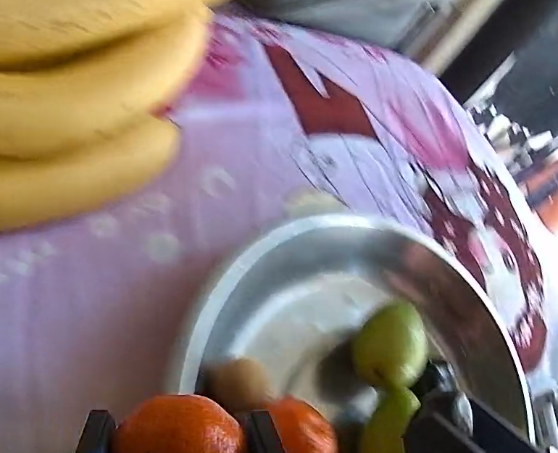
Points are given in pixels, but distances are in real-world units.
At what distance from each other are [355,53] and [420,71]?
118 mm

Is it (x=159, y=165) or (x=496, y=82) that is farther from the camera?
(x=496, y=82)

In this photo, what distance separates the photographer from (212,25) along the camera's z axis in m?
0.357

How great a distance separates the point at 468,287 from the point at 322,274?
0.101 m

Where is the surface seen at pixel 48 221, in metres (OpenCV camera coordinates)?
(-0.106, -0.005, 0.188)

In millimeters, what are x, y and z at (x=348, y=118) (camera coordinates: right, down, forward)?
(59, -89, 356)

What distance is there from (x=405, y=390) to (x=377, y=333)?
0.032 metres

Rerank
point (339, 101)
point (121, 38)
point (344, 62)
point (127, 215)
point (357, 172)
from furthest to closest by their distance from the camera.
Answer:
point (344, 62) → point (339, 101) → point (357, 172) → point (127, 215) → point (121, 38)

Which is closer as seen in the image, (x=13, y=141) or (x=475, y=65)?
(x=13, y=141)

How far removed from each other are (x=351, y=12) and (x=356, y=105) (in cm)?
15.7

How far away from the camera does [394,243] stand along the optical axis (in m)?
0.255

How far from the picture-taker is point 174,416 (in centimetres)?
9.8

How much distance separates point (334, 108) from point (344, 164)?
6.5 centimetres

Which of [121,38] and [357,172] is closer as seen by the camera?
[121,38]

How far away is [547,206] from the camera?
104.5 cm

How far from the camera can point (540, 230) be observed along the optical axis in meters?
0.435

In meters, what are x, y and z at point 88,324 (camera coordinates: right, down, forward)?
(-0.080, 0.041, 0.173)

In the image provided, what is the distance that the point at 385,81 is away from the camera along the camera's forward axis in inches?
16.85

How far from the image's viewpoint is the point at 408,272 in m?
0.264

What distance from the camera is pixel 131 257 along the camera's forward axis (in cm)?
20.0

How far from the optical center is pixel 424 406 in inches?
5.78

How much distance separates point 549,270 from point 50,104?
1.463 ft

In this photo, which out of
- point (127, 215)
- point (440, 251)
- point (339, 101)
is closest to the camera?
point (127, 215)
